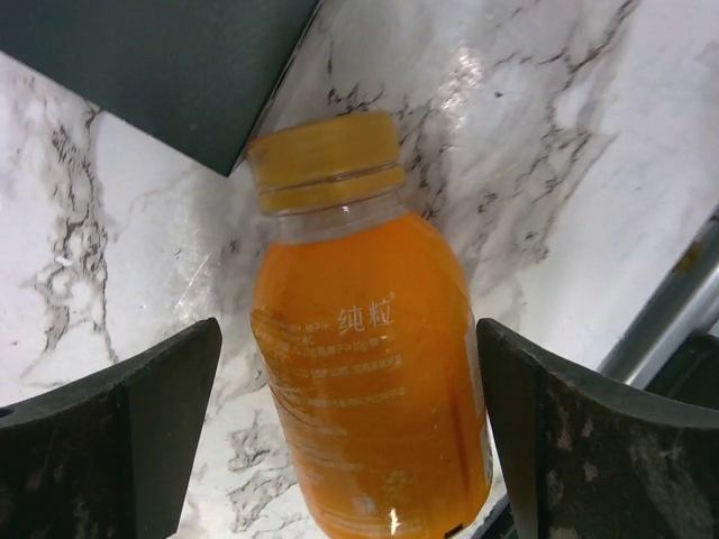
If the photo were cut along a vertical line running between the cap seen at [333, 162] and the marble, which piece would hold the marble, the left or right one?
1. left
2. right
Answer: 2
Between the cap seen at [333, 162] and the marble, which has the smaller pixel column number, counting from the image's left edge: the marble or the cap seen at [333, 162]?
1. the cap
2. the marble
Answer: 1
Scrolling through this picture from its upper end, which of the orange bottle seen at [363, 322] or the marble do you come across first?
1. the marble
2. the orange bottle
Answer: 1
